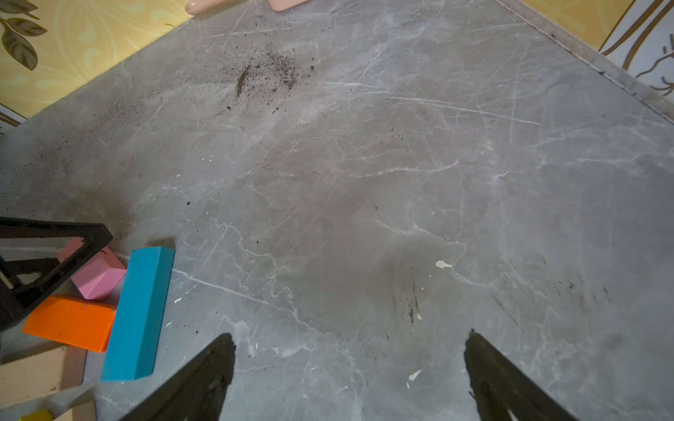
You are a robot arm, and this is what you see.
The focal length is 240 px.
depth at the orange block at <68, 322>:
194 millimeters
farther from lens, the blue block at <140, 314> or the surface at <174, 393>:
The blue block at <140, 314>
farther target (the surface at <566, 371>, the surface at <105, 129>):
The surface at <105, 129>
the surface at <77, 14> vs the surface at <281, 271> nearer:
The surface at <281, 271>
